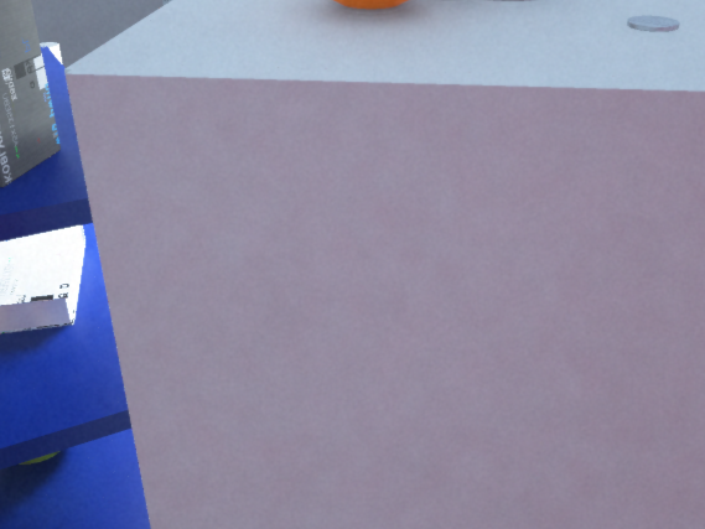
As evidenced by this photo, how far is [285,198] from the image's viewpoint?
28.5 cm

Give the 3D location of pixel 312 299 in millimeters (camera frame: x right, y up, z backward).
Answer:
(-15, -13, -303)

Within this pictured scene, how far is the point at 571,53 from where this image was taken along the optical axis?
0.958 ft

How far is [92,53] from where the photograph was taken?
297 millimetres

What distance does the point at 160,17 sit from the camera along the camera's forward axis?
34.8cm

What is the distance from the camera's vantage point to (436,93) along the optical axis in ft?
0.855

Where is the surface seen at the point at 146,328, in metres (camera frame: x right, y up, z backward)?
(-0.079, -0.025, -0.318)

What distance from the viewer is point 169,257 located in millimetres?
302

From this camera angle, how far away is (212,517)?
0.364 m

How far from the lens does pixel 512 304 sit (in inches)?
11.56

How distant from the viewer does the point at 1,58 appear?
464 millimetres

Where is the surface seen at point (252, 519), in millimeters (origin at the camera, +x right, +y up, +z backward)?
(-44, -112, -361)
